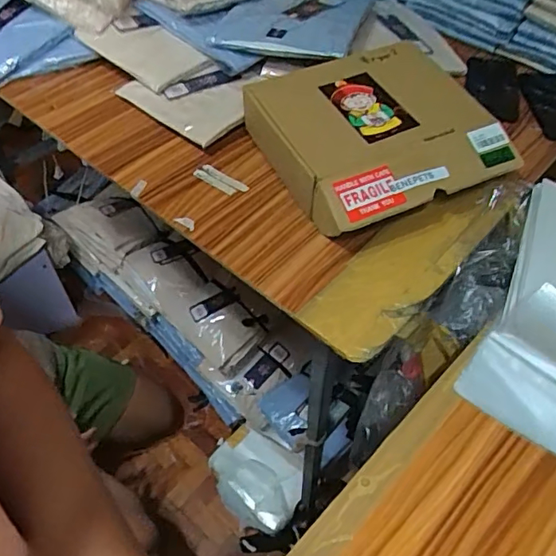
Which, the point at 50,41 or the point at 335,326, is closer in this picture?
the point at 335,326

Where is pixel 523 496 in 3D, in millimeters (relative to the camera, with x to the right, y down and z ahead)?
(208, 185, 433)

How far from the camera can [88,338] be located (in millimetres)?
1526

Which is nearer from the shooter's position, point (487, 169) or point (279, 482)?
point (487, 169)

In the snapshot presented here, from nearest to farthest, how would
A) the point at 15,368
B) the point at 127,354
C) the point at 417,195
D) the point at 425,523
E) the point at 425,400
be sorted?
the point at 15,368 < the point at 425,523 < the point at 425,400 < the point at 417,195 < the point at 127,354

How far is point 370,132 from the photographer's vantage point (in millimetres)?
644

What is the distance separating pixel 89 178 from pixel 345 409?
116.7 cm

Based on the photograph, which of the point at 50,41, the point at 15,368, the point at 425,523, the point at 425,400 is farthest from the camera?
the point at 50,41

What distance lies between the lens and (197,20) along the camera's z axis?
82.3 centimetres

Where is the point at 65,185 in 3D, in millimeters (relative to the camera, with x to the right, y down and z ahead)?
(-763, -333, 1863)

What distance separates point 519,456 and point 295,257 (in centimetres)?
30.8

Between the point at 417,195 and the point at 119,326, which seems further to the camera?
the point at 119,326

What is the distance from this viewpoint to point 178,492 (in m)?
1.304

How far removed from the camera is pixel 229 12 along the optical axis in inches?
33.35

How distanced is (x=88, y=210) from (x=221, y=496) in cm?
82.3

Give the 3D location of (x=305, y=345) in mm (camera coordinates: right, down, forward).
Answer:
(66, 161, 1232)

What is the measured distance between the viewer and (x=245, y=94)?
2.339 feet

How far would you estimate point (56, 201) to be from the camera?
178.4cm

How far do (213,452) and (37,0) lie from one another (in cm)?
102.9

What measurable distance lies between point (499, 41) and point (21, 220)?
1162mm

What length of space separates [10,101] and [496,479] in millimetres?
834

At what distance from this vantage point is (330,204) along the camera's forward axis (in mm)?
584

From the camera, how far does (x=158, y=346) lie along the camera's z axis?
1537 millimetres
